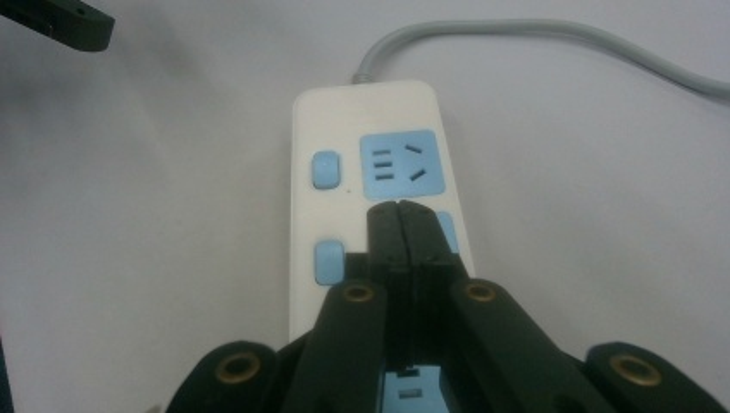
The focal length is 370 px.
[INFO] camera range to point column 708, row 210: 7.0in.
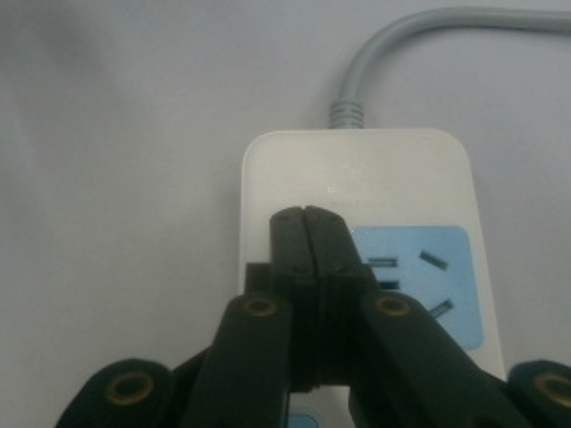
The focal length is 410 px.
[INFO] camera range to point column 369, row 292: 3.0in.
